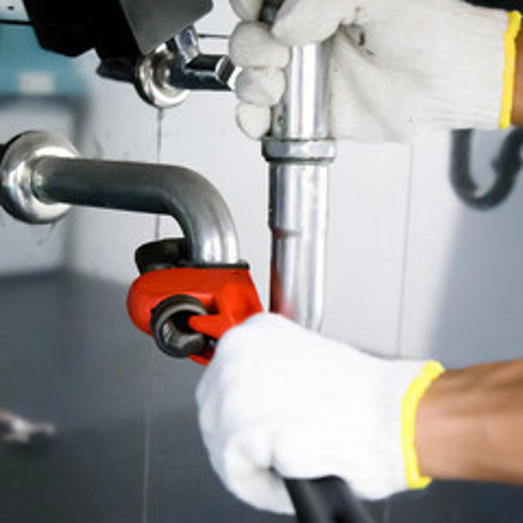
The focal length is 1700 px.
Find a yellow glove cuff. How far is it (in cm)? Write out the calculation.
Position in the image: (410, 421)
Edge pixels: (410, 487), (428, 362)
Size in pixels = √((428 - 410)² + (487 - 362)²) = 126 px
Real size ≈ 7.1 cm
Depth = focal length × real size / size in pixels = 1700 × 7.1 / 126 = 95.8 cm
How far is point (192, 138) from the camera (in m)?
1.39
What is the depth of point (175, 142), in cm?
137.7
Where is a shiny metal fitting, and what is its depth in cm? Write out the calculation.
Position in the image: (25, 175)
Edge pixels: (22, 219), (35, 131)
Size in pixels = √((35 - 22)² + (219 - 131)²) = 89 px
Real size ≈ 6.5 cm
Depth = focal length × real size / size in pixels = 1700 × 6.5 / 89 = 124.2 cm
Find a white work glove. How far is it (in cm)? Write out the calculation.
Position in the image: (308, 412)
Edge pixels: (197, 395), (412, 430)
Size in pixels = √((412 - 197)² + (430 - 395)²) = 218 px
Real size ≈ 12.0 cm
Depth = focal length × real size / size in pixels = 1700 × 12.0 / 218 = 93.6 cm
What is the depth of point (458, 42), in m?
1.18
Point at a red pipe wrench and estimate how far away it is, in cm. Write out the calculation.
Position in the image: (188, 301)
Edge pixels: (131, 286), (262, 310)
Size in pixels = √((262 - 131)² + (310 - 286)²) = 133 px
Real size ≈ 8.0 cm
Depth = focal length × real size / size in pixels = 1700 × 8.0 / 133 = 102.3 cm
